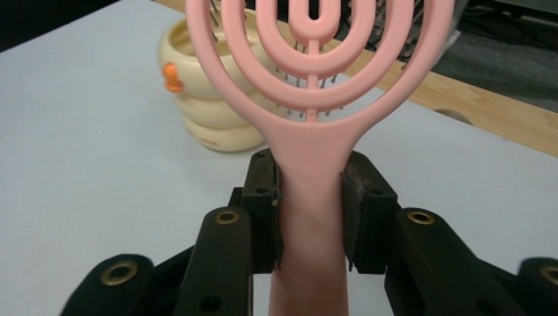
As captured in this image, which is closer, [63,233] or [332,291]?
[332,291]

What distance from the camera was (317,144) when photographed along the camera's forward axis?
0.243ft

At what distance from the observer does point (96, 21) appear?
450 mm

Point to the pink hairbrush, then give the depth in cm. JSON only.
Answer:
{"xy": [315, 99], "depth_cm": 6.7}

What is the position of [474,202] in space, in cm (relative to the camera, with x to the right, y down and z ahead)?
(16.2, 3.7, 23.5)

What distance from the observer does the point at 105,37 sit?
1.375 ft

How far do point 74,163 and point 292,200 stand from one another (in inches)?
11.10

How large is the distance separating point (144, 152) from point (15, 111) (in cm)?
18.1

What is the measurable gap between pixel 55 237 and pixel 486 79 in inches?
63.20

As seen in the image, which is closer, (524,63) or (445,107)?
(445,107)

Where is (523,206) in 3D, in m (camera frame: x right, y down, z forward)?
(0.199, 0.039, 0.231)

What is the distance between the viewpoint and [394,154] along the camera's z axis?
268 mm

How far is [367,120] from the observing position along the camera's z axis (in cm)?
7.4

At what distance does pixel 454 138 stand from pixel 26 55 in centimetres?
54.9

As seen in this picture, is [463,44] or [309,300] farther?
[463,44]

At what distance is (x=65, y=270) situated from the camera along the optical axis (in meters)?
0.212

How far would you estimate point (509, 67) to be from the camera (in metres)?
1.337

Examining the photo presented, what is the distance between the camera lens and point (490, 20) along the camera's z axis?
159.1 centimetres
